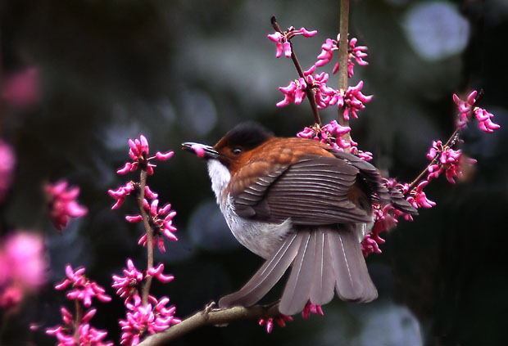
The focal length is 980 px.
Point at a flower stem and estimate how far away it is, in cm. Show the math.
Pixel: (149, 234)
Endpoints: (142, 170), (147, 301)
Span in the image = √((147 - 142)² + (301 - 170)²) = 131 px
Actual span ≈ 6.5 cm
Depth = focal length · actual span / span in the image = 980 · 6.5 / 131 = 48.6 cm
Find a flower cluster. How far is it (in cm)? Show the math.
Pixel: (433, 171)
Endpoints: (363, 251), (483, 109)
Span in the image = √((483 - 363)² + (251 - 109)²) = 186 px
Actual span ≈ 10.0 cm
Depth = focal length · actual span / span in the image = 980 · 10.0 / 186 = 52.7 cm
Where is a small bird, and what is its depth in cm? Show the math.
Pixel: (297, 214)
Endpoints: (228, 132), (369, 301)
Span in the image = √((369 - 228)² + (301 - 132)²) = 220 px
Actual span ≈ 13.0 cm
Depth = focal length · actual span / span in the image = 980 · 13.0 / 220 = 57.9 cm
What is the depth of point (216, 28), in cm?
72.2
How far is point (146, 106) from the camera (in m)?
0.688
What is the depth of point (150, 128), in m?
0.687
